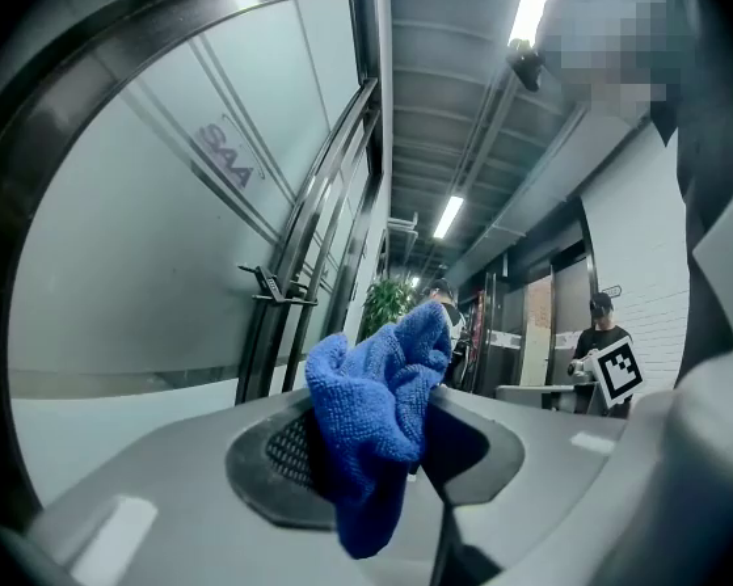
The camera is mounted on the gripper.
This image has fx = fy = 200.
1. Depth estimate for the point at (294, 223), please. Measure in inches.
26.2 inches.
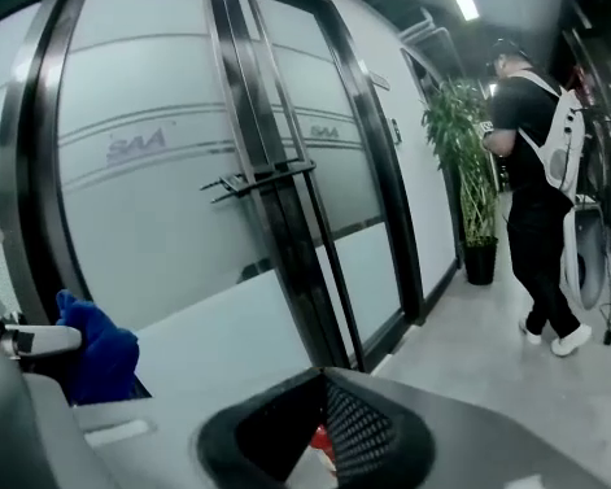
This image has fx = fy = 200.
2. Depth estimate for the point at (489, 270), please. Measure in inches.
53.7 inches.
